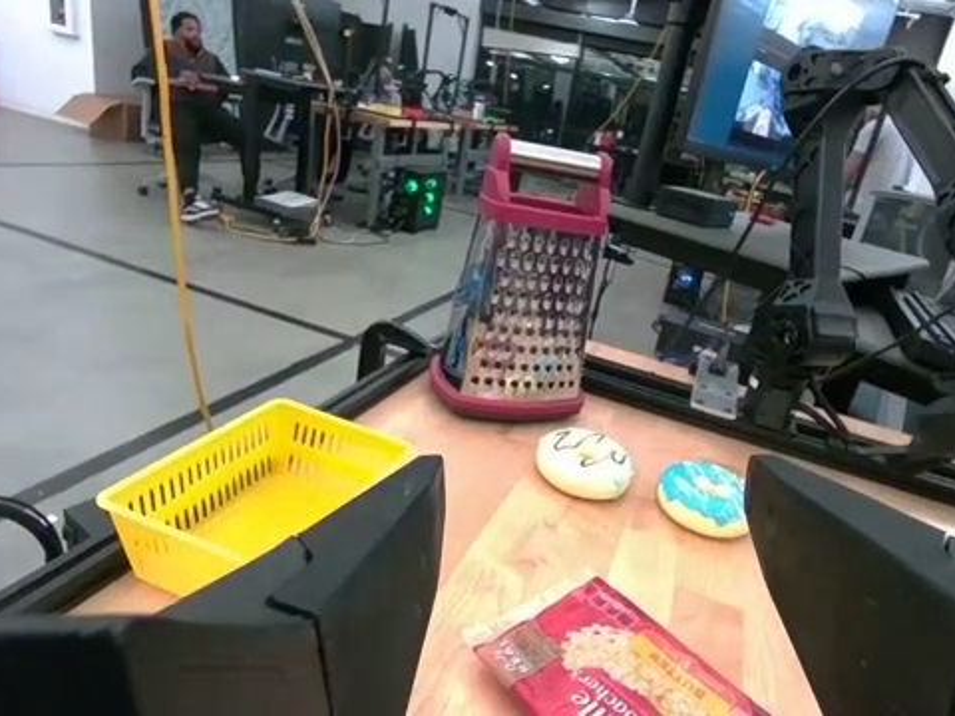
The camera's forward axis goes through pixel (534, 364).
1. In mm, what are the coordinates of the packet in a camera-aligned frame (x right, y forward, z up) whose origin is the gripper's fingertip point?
(15, 243, -140)
